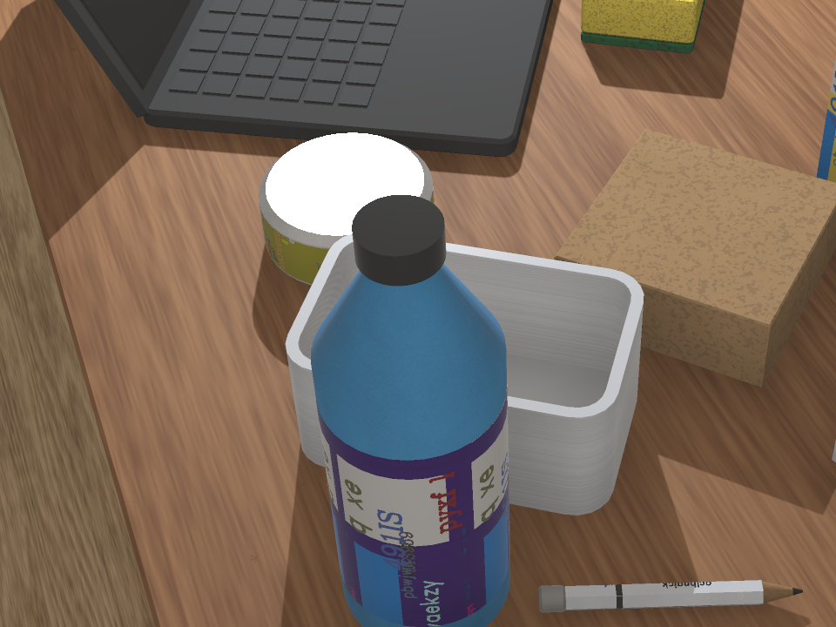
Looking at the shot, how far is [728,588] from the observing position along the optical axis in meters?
0.626

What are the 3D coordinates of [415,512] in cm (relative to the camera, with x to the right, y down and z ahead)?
(-0.1, 7.0, 56.5)

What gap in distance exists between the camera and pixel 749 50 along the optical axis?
0.893 m

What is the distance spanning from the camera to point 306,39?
0.901 metres

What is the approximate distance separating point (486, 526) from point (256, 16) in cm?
42.9

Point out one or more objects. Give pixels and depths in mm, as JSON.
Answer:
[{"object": "bottle", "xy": [414, 428], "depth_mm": 534}, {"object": "pencil", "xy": [660, 595], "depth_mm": 626}]

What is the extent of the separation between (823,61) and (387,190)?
0.275 meters

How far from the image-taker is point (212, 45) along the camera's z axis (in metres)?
0.900

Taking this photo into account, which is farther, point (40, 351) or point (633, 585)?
point (40, 351)

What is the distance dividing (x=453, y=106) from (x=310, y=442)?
242mm

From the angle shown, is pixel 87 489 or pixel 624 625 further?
pixel 87 489

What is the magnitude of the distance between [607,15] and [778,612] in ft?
1.265

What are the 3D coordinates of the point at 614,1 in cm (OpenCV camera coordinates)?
(10.8, -17.2, 88.1)

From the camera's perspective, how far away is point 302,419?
0.679 meters

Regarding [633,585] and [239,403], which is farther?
[239,403]

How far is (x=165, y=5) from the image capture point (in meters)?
0.896

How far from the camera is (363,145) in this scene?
2.605ft

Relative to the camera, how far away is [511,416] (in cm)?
63.5
